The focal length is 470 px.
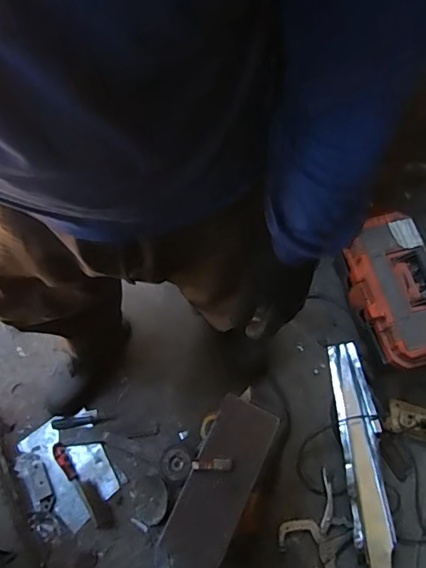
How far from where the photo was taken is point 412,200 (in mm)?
1488

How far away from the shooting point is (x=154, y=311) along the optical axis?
1.342 m

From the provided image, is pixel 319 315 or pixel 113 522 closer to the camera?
pixel 113 522

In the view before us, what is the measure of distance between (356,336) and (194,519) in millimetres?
639

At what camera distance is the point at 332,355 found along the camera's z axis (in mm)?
1286

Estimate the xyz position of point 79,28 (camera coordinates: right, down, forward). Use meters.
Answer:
(-0.062, -0.119, 0.216)

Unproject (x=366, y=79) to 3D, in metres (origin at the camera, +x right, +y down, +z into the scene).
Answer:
(0.106, -0.142, 0.326)

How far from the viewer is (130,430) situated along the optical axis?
123.3cm

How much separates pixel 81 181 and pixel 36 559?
1.089 metres

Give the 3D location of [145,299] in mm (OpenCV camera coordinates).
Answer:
(-193, 44, 1351)

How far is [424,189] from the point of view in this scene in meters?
1.469

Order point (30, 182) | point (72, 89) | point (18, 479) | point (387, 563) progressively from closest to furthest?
point (72, 89) < point (30, 182) < point (387, 563) < point (18, 479)

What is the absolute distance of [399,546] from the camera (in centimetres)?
112.6

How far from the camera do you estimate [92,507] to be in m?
1.165

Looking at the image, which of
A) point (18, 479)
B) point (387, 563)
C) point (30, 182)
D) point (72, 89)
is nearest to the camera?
point (72, 89)

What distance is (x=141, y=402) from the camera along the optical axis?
126.3 cm

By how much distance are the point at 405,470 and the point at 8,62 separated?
1256 mm

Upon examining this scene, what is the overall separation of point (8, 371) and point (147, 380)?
15.35 inches

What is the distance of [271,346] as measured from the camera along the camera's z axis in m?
1.323

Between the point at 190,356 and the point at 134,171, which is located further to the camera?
the point at 190,356

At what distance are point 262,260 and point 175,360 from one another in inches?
30.85

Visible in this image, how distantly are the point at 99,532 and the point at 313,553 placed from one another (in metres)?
0.510

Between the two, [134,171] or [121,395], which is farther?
[121,395]
